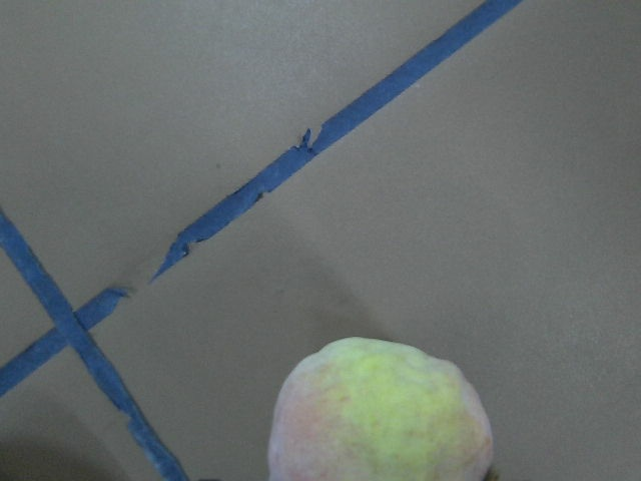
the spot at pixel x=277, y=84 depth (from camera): 205 millimeters
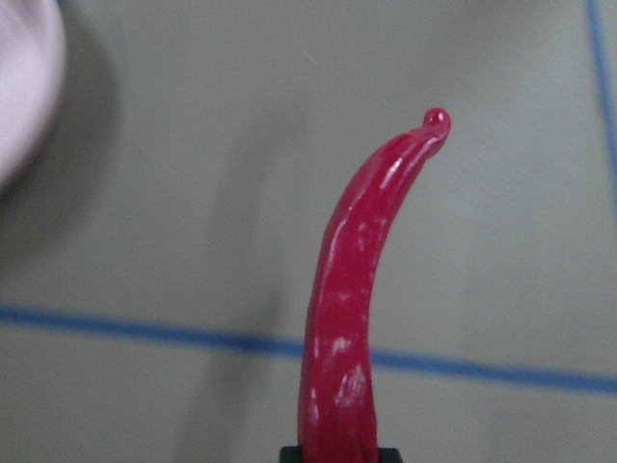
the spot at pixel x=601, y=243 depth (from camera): 289 millimeters
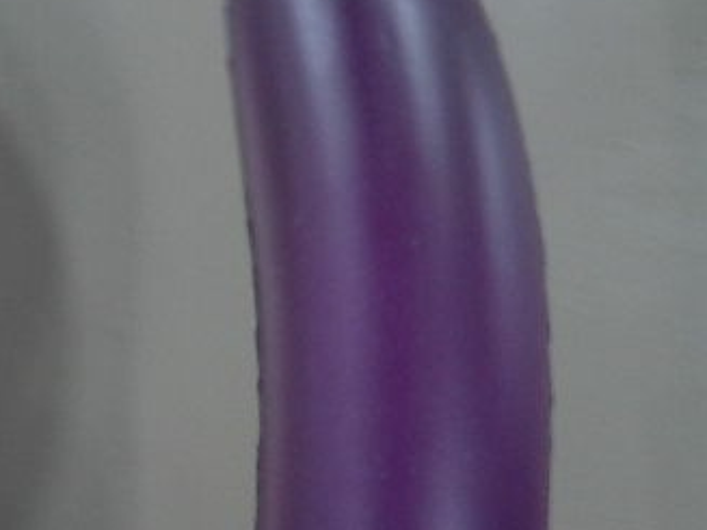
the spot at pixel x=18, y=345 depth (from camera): 286 millimeters
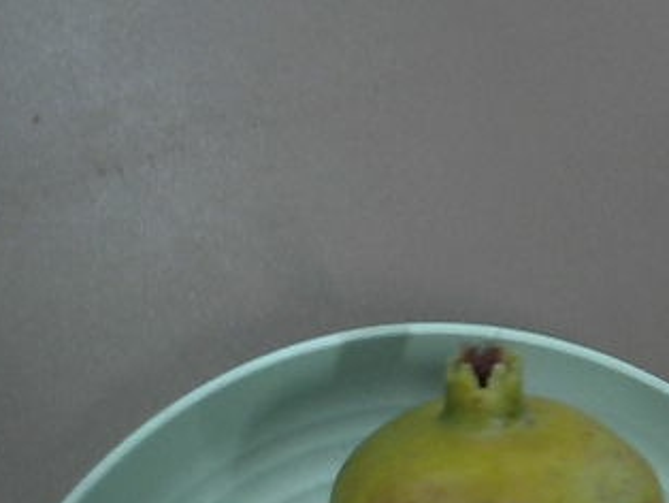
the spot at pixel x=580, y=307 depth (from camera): 278 millimeters
